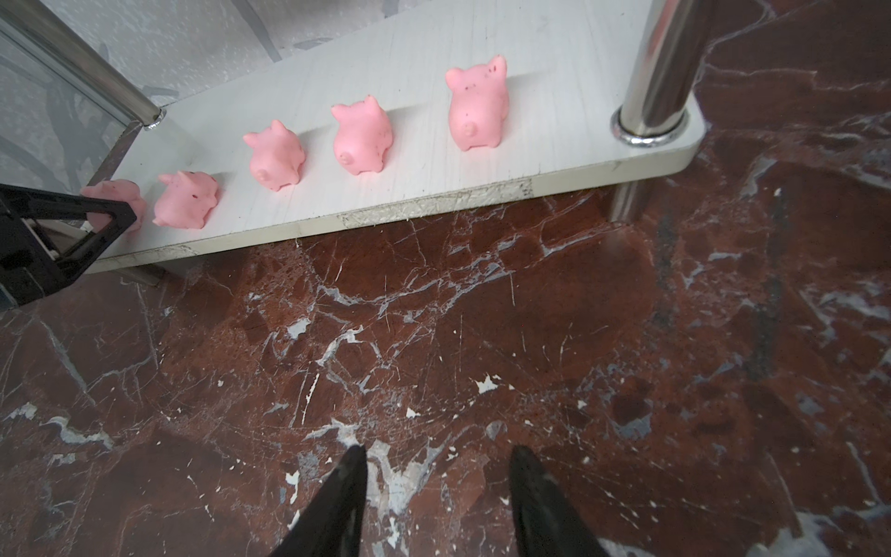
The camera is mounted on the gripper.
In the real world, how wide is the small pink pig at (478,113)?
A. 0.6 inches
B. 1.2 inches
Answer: B
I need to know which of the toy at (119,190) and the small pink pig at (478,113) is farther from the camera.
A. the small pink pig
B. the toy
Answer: B
